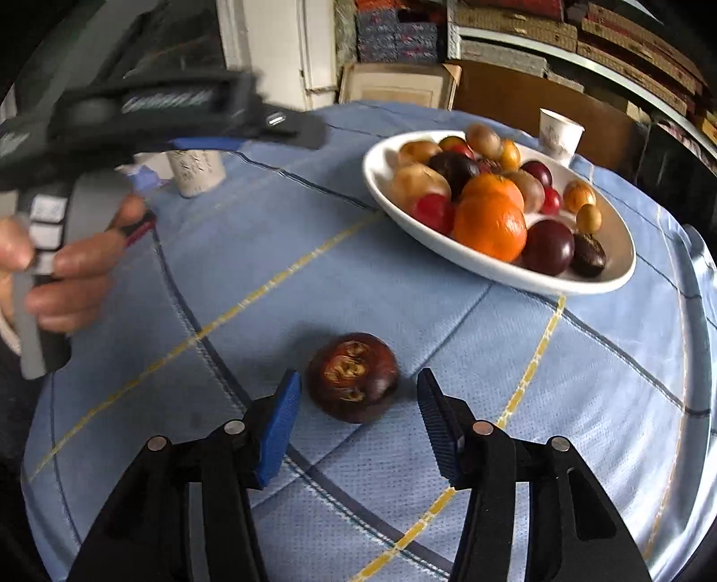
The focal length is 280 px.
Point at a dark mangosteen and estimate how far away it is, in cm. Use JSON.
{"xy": [353, 377], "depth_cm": 10.8}
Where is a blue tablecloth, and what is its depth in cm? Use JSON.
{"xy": [314, 250], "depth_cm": 19.6}
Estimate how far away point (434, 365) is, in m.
0.135
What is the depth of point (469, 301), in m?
0.159
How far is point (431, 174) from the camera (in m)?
0.182
